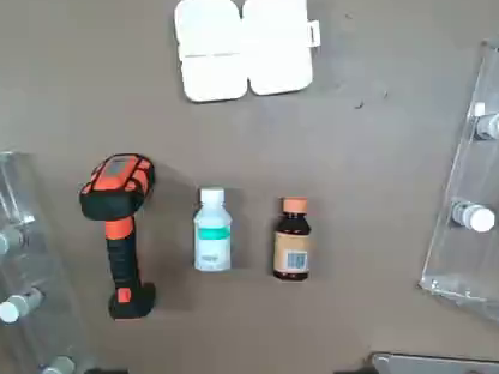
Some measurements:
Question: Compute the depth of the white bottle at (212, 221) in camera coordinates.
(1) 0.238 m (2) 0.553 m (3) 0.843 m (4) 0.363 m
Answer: (2) 0.553 m

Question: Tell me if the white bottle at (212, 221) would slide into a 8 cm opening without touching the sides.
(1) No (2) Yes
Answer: (2) Yes

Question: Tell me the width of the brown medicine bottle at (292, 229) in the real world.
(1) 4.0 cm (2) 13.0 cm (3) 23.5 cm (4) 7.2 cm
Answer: (1) 4.0 cm

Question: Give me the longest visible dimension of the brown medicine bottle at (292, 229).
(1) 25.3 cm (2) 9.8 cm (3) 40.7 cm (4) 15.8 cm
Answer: (2) 9.8 cm

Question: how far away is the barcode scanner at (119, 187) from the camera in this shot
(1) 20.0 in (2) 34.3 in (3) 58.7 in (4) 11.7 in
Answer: (1) 20.0 in

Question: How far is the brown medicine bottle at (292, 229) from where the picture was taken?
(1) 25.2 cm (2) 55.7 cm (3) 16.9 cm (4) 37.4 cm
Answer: (2) 55.7 cm

